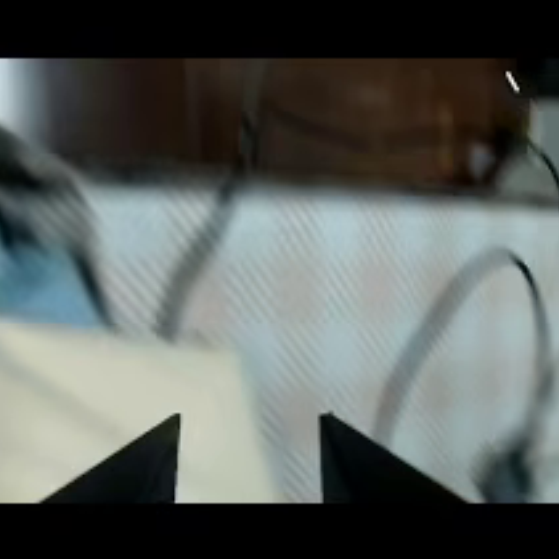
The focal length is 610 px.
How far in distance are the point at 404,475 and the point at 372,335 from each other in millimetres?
332

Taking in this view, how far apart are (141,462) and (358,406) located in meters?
0.342

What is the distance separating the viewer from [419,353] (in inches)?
20.52

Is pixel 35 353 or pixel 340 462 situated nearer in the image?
pixel 340 462

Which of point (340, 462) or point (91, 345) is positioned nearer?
point (340, 462)

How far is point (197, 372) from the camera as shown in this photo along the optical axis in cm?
36.3

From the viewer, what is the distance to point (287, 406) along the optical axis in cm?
41.9

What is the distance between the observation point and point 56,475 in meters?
0.309

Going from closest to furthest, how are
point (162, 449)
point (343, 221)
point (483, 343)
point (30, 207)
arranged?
point (162, 449)
point (30, 207)
point (343, 221)
point (483, 343)

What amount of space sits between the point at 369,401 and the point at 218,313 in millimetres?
172

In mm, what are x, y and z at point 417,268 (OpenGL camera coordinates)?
(112, 8, -503)

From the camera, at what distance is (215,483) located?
1.234ft

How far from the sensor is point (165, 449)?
0.162m

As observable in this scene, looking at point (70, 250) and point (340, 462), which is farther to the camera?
point (70, 250)

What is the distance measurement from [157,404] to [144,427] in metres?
0.015

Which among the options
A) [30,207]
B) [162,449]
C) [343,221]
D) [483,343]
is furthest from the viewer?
[483,343]

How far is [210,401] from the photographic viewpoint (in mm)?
371

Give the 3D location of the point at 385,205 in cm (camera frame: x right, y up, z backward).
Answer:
(7.9, 5.5, -46.6)

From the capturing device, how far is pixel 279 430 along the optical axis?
1.362 feet

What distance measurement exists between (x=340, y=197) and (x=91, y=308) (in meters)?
0.198

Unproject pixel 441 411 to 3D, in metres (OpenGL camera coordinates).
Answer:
(0.146, -0.120, -0.552)

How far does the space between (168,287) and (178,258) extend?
18mm

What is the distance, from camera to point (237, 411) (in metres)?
0.385
